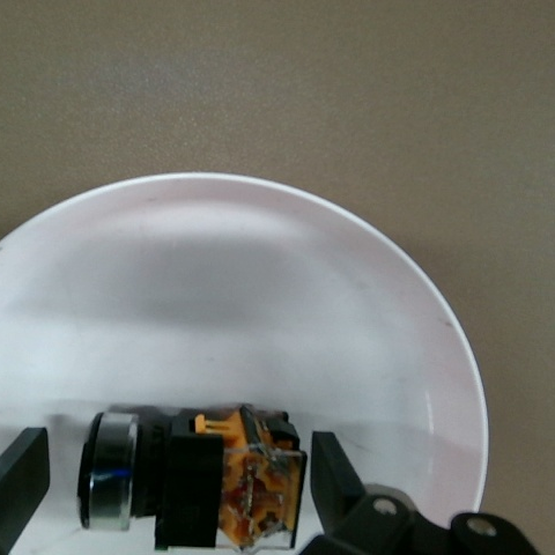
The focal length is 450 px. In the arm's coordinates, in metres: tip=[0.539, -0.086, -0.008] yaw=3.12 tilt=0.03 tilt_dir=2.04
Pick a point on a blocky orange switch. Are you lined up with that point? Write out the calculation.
Blocky orange switch: at (193, 487)
Going straight down, the gripper lands at: (183, 442)
Gap right in the picture ≈ 0.004 m
Gap up in the picture ≈ 0.003 m
Picture right, in the arm's axes = (cos(yaw), sin(yaw)) = (cos(3.12), sin(3.12)) = (-1.000, 0.022)
Picture up, in the arm's axes = (-sin(yaw), cos(yaw)) = (-0.022, -1.000)
Move = gap right × picture right + gap up × picture up = 0.004 × (-1.000, 0.022) + 0.003 × (-0.022, -1.000) = (-0.004, -0.003) m
Goal = tip + move = (0.539, -0.086) + (-0.004, -0.003) = (0.535, -0.089) m
Distance to move = √((-0.004)² + (-0.003)²) = 0.005 m
Lined up (within 0.02 m)? 0.005 < 0.02, so yes
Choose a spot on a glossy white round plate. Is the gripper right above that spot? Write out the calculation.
Glossy white round plate: at (189, 288)
Going straight down, the gripper lands at: (183, 442)
Gap right in the picture ≈ 0.003 m
Gap up in the picture ≈ 0.058 m
Picture right, in the arm's axes = (cos(yaw), sin(yaw)) = (cos(3.12), sin(3.12)) = (-1.000, 0.022)
Picture up, in the arm's axes = (-sin(yaw), cos(yaw)) = (-0.022, -1.000)
Move = gap right × picture right + gap up × picture up = 0.003 × (-1.000, 0.022) + 0.058 × (-0.022, -1.000) = (-0.004, -0.058) m
Goal = tip + move = (0.539, -0.086) + (-0.004, -0.058) = (0.535, -0.144) m
Distance to move = √((-0.004)² + (-0.058)²) = 0.058 m
Lined up (within 0.02 m)? 0.058 ≥ 0.02, so no
